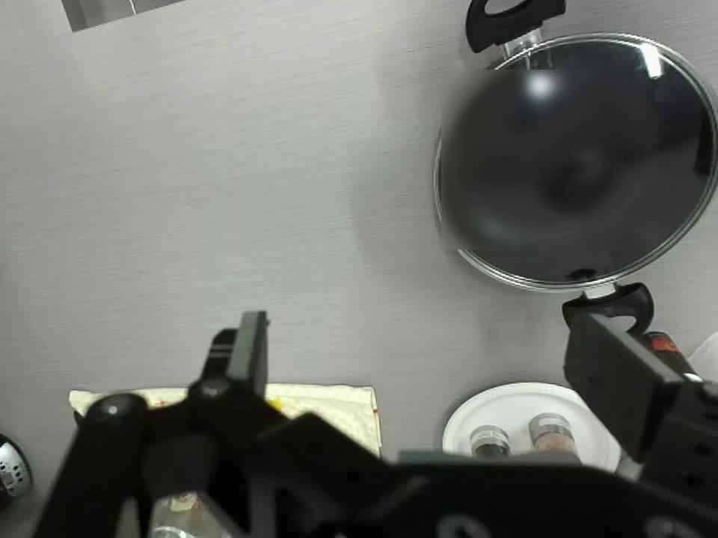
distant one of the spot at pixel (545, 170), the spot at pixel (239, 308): The spot at pixel (239, 308).
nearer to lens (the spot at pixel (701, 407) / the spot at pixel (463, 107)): The spot at pixel (701, 407).
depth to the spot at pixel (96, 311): 33 inches.
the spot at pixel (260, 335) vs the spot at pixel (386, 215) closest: The spot at pixel (260, 335).
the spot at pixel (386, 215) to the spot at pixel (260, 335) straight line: 22 inches.
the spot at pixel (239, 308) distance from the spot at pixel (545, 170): 18 inches.
